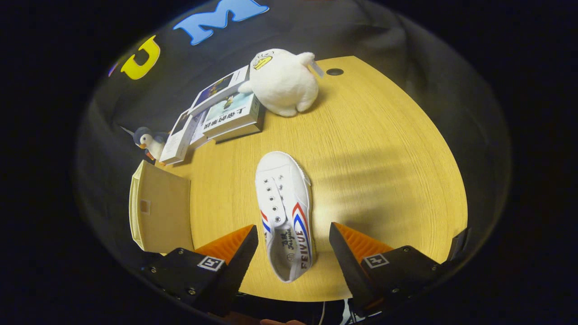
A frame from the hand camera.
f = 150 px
Prompt: need distance the wooden table at (384, 171) to the white shoe at (285, 212)
Response: 180 mm.

Prompt: In terms of distance from the camera, does the spot at pixel (193, 100) exceed the white shoe at (285, 212)?
Response: Yes.

Prompt: Tell me the distance between the camera and the wooden table at (384, 171).
Response: 221 mm.

